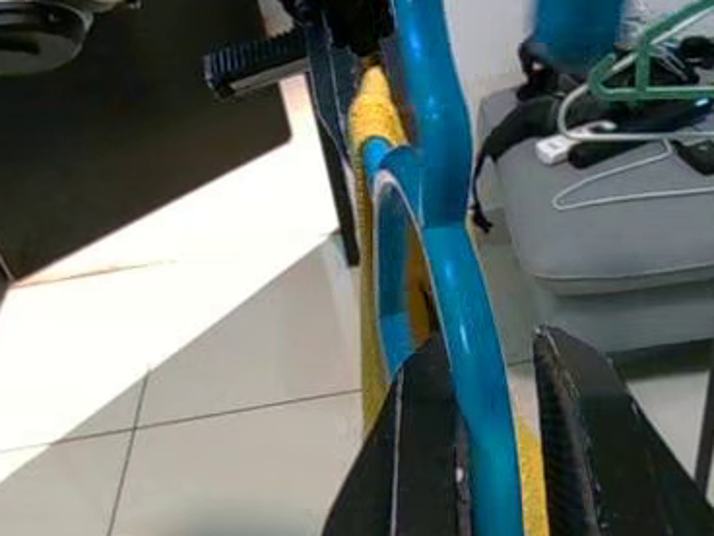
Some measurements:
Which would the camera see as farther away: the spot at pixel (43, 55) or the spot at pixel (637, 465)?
the spot at pixel (43, 55)
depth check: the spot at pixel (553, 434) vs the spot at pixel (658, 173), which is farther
the spot at pixel (658, 173)
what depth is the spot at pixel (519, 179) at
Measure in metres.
1.092 meters
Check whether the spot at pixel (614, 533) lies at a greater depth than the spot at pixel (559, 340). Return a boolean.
false
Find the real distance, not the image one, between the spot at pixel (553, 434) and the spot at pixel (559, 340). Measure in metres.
0.015 meters
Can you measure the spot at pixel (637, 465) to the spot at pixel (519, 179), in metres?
1.047 meters
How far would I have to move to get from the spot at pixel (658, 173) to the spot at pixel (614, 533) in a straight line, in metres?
1.045 meters
